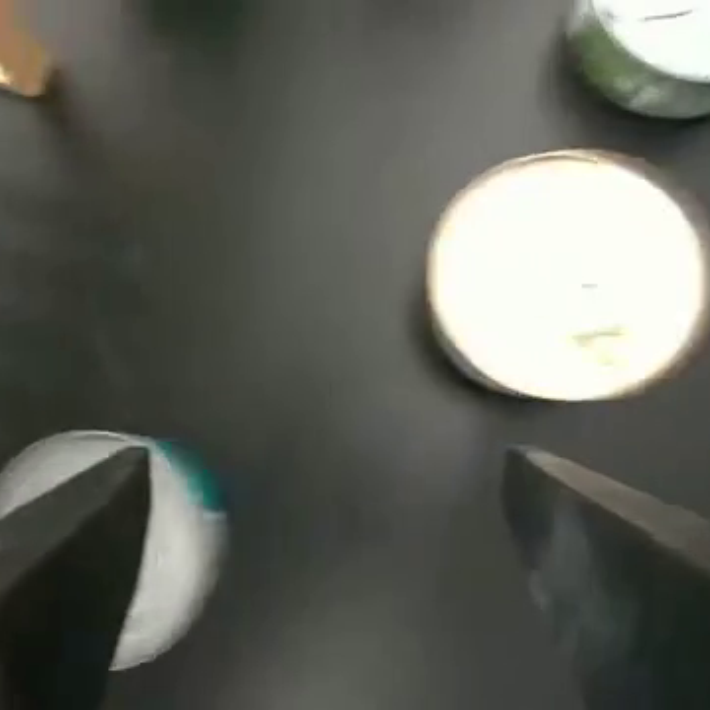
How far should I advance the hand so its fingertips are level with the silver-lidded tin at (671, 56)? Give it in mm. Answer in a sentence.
Measured along the approach axis, the fingertips are short of the silver-lidded tin at (671, 56) by 157mm.
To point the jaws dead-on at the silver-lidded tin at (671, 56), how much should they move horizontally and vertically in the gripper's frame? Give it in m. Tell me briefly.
It's 0.134m right and 0.081m up in the gripper's frame.
